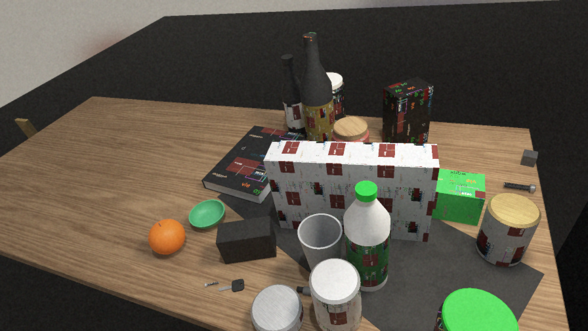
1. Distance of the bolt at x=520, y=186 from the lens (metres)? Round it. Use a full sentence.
The distance between the lens and the bolt at x=520, y=186 is 0.70m.
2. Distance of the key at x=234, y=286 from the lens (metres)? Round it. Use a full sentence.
The distance between the lens and the key at x=234, y=286 is 0.63m.
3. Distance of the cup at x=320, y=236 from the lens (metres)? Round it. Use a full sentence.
The distance between the lens and the cup at x=320, y=236 is 0.61m.
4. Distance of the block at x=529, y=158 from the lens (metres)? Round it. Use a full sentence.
The distance between the lens and the block at x=529, y=158 is 0.74m.
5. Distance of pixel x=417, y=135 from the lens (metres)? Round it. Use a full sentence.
The distance between the lens and pixel x=417, y=135 is 0.84m.
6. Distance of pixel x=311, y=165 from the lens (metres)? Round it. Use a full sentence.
The distance between the lens and pixel x=311, y=165 is 0.59m.
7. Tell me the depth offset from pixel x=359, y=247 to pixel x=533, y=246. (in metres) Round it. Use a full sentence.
Pixel x=533, y=246 is farther from the camera than pixel x=359, y=247 by 0.09m.
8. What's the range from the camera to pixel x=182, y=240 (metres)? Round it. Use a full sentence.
Measured from the camera, pixel x=182, y=240 is 0.70m away.
